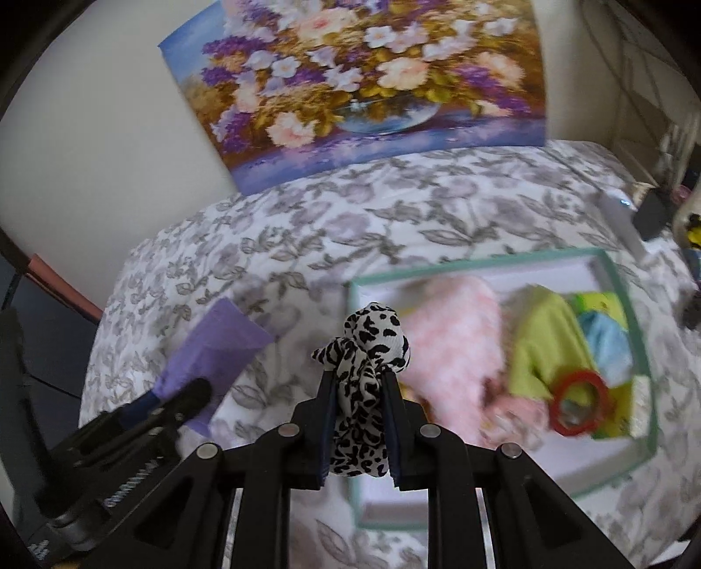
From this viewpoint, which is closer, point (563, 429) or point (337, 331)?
point (563, 429)

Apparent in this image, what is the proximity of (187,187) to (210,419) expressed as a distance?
585 mm

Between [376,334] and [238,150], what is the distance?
0.46 metres

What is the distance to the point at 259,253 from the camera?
0.38m

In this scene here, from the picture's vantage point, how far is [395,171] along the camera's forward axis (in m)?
0.38

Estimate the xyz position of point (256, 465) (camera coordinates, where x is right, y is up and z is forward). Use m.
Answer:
(-0.026, -0.041, 0.059)

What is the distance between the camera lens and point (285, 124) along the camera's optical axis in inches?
14.05

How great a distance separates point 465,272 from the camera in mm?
251

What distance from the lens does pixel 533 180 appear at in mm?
298

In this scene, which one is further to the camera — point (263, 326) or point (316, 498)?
point (263, 326)

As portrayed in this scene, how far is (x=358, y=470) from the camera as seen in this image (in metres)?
0.11

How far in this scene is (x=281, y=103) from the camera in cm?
32.6

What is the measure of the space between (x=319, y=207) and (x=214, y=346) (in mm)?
295

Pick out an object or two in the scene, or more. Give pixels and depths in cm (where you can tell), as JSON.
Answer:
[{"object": "tray", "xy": [631, 302]}, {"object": "leopard scrunchie", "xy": [366, 372], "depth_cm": 10.9}]

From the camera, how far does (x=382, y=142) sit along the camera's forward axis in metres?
0.38

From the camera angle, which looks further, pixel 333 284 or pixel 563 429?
pixel 333 284

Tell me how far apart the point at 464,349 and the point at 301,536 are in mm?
230

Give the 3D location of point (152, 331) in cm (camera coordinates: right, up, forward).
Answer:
(-36.3, -4.1, 38.3)
